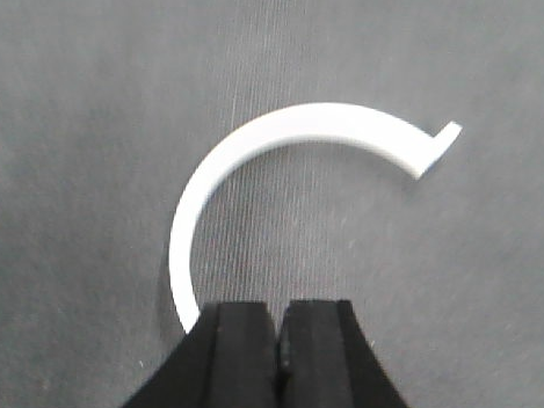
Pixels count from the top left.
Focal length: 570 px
Find the depth of the spot at pixel [270, 50]. (Unit: inches)
13.9 in
I'd like to know which is nearer the camera: the spot at pixel [240, 212] or the spot at pixel [367, 388].
the spot at pixel [367, 388]
Which has the lower depth value, the spot at pixel [185, 345] or the spot at pixel [531, 386]?
the spot at pixel [185, 345]
What's the camera depth reading for the spot at pixel [495, 356]? (Unit: inches)
12.3 in
